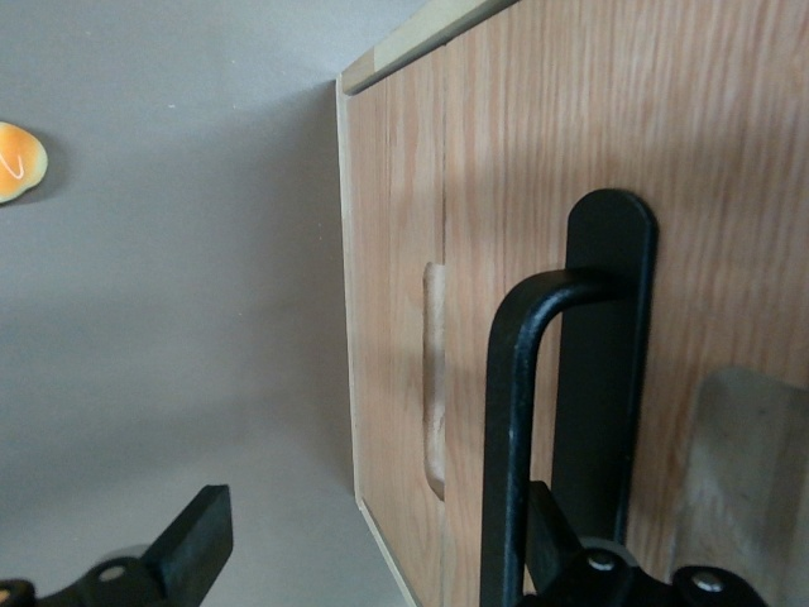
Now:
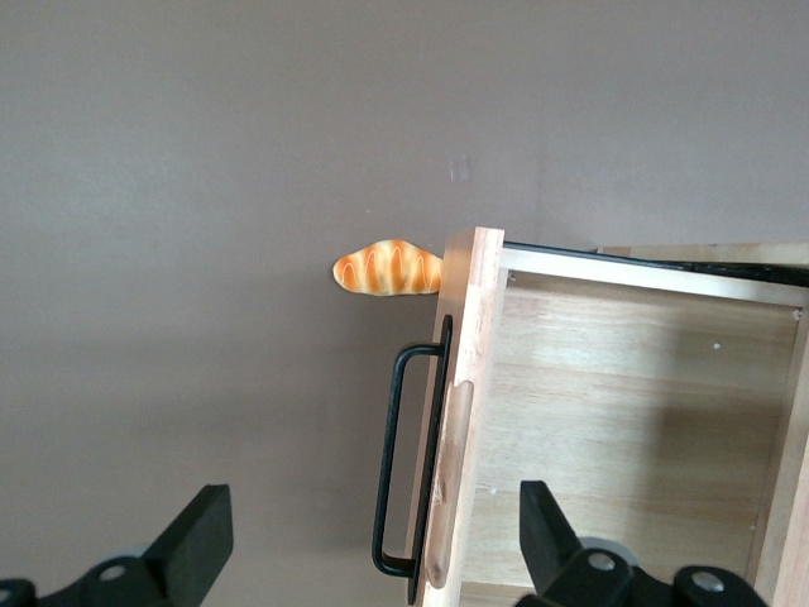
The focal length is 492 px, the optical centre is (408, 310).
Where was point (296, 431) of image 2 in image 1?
out of view
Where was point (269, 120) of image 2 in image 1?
out of view
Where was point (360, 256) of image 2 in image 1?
out of view
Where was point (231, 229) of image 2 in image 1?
out of view
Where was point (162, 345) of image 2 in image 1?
out of view
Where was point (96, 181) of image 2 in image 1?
out of view
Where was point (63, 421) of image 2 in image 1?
out of view
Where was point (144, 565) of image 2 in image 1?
on the gripper
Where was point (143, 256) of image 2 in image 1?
out of view
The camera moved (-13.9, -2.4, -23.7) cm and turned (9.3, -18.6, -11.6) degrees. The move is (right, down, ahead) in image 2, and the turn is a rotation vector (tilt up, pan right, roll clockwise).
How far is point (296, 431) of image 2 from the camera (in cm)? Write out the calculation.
In image 1: out of view, so can't triangulate
Estimated depth ≈ 59.5 cm
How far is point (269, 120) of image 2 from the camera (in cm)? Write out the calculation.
In image 1: out of view, so can't triangulate
Estimated depth ≈ 55.2 cm
